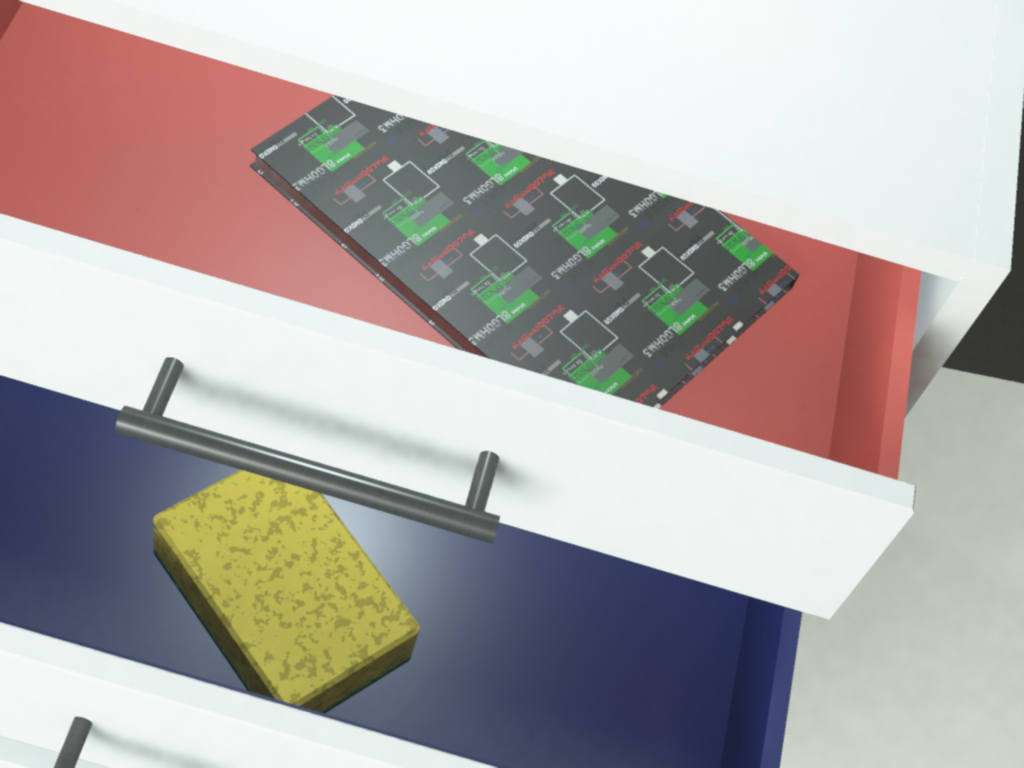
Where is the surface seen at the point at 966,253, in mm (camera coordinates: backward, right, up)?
(-649, 178, 51)

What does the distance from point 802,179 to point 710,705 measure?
0.257 metres

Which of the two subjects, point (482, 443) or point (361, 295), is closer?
point (482, 443)

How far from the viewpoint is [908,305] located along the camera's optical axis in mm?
674

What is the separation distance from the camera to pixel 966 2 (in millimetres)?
730

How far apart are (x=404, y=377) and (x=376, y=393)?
0.018 meters

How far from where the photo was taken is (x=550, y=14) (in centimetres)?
68.0

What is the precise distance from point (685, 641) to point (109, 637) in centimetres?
26.5

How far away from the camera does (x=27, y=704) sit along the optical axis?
665mm

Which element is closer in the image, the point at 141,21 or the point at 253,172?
the point at 141,21

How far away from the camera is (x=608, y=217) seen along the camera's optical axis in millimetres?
753

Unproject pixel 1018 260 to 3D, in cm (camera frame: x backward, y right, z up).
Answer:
(-248.5, 76.1, 18.6)

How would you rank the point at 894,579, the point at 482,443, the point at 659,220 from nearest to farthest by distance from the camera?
the point at 482,443
the point at 659,220
the point at 894,579

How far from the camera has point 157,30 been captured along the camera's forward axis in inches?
25.55

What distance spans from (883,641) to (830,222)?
629 mm

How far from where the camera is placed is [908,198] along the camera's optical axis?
659mm

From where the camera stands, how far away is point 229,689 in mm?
635
